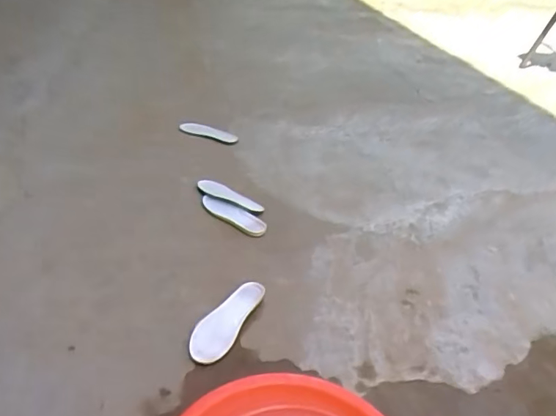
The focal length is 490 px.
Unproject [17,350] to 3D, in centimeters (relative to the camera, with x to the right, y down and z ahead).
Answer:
(-49.8, 27.3, 93.6)

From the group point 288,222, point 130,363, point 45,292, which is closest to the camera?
point 130,363

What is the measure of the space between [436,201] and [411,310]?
1.606ft

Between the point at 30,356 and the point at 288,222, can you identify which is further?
the point at 288,222

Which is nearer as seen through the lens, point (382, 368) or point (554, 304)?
point (382, 368)

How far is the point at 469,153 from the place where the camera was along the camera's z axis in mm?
1683

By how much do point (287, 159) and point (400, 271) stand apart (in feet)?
1.824

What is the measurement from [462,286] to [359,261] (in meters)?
0.245

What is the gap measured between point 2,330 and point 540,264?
1236 millimetres

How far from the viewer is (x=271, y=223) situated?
133.6cm

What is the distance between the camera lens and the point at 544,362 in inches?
38.57

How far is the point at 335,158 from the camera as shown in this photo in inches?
63.75

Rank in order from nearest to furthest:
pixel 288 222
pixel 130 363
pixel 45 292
pixel 130 363, pixel 45 292, pixel 288 222

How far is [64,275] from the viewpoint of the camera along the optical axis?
109.1 cm

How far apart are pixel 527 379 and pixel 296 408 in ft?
1.637

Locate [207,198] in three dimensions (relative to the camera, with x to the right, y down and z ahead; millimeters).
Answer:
(-201, -28, 1388)

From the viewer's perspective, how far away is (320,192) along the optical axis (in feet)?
4.763

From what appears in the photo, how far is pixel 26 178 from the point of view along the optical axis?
4.612 ft

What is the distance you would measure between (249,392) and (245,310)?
278mm

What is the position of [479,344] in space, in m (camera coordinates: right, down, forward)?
(0.412, 0.280, 1.001)

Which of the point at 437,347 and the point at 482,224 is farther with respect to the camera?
the point at 482,224

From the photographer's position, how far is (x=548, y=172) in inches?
64.26

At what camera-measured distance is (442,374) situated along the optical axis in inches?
36.87
